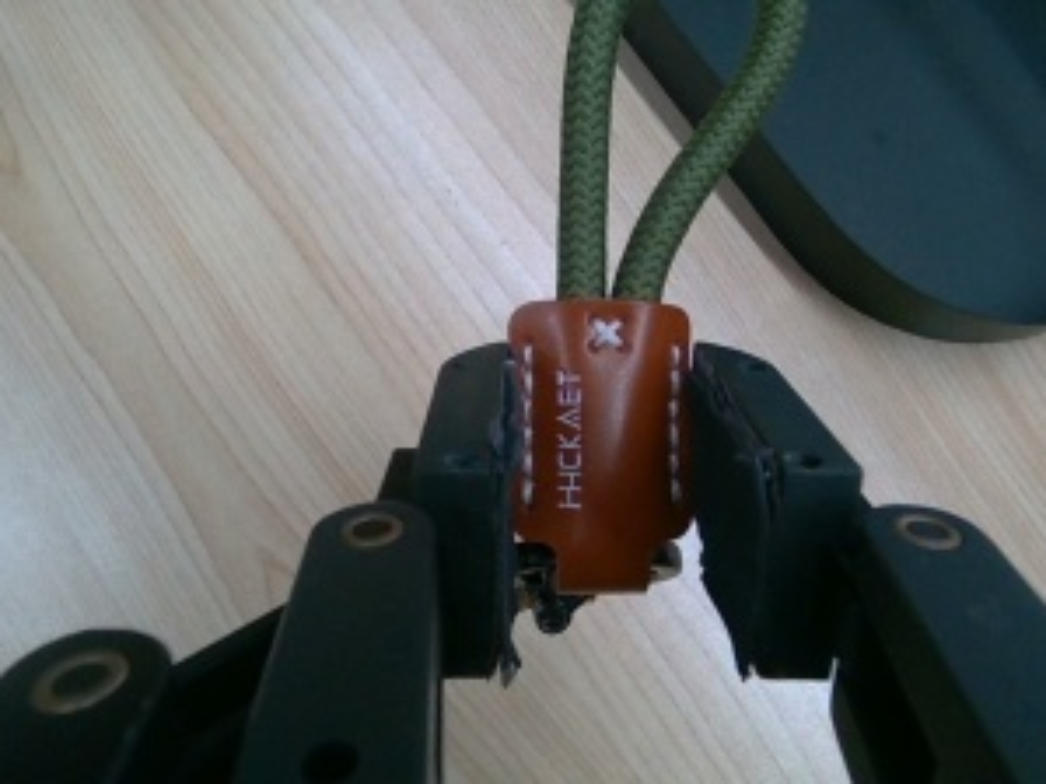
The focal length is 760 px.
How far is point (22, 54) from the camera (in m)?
0.235
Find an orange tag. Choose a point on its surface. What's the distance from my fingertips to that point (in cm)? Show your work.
Where the fingertips would meet: at (597, 421), depth ~ 11.2 cm
Orange tag: at (603, 351), depth ~ 9.7 cm
Ahead = object depth - fingertip depth = 9.7 - 11.2 = -1.5 cm
Right of the fingertips ~ 0.0 cm
Down from the fingertips ~ -1.0 cm
Straight-line distance = sqrt(ahead**2 + right**2 + down**2) = sqrt((-1.5)**2 + 0.0**2 + (-1.0)**2) = 1.8 cm
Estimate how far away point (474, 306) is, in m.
0.230
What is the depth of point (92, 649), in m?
0.060
